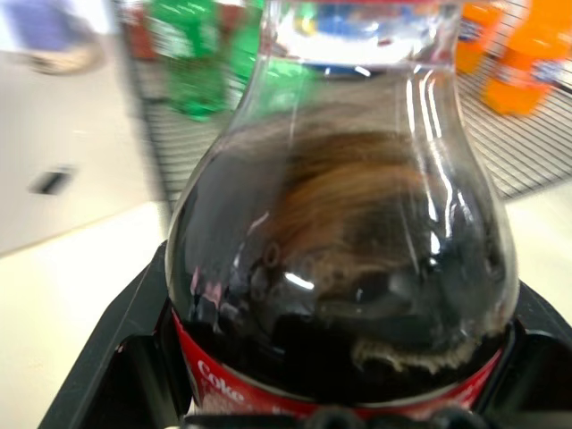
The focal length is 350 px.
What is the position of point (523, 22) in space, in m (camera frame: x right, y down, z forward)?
(0.221, -0.181, 0.324)

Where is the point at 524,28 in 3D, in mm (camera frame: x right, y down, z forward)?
(223, -176, 325)

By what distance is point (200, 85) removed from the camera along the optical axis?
30.7 cm

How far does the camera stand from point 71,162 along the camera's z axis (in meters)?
0.330

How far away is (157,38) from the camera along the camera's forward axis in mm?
271

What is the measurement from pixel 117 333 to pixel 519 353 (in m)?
0.073

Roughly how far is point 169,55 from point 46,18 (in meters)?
0.246

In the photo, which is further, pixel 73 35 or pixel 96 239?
pixel 73 35

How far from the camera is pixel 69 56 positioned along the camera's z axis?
1.431 feet

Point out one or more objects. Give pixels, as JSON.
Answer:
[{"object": "cola bottle", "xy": [340, 241]}]

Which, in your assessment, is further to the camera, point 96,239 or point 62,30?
point 62,30

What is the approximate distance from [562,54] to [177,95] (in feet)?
1.193

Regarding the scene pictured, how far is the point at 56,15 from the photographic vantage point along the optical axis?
41.3cm

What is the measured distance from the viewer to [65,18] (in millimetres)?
421

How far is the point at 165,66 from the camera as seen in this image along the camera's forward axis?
0.296 meters

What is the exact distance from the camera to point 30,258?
256 mm
